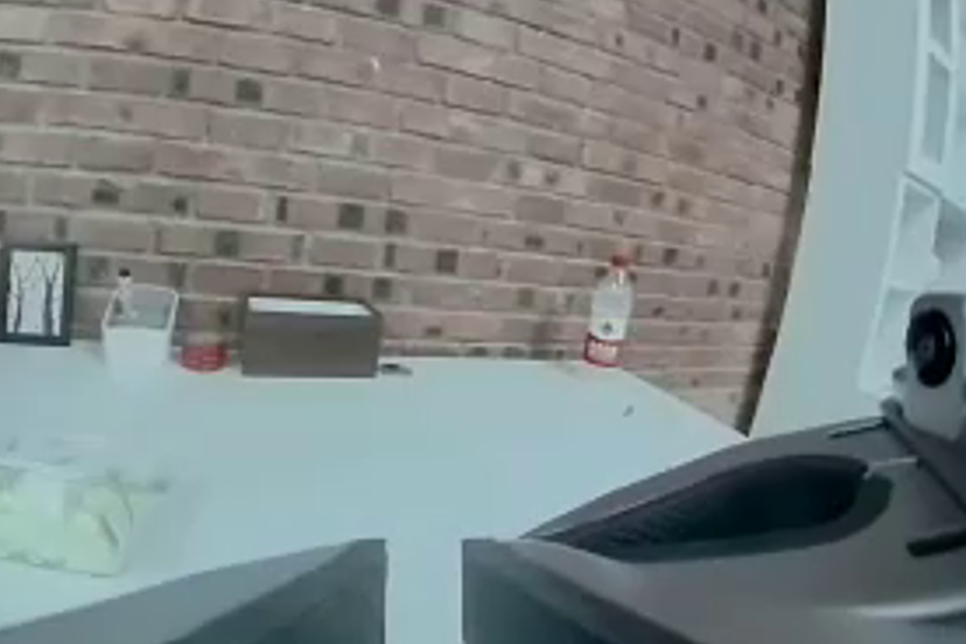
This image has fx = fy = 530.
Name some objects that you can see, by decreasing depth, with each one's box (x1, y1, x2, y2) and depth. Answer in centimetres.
- plastic bottle: [584, 252, 634, 368], 87.0 cm
- brown box: [238, 294, 382, 378], 71.6 cm
- white basket: [102, 284, 178, 385], 65.1 cm

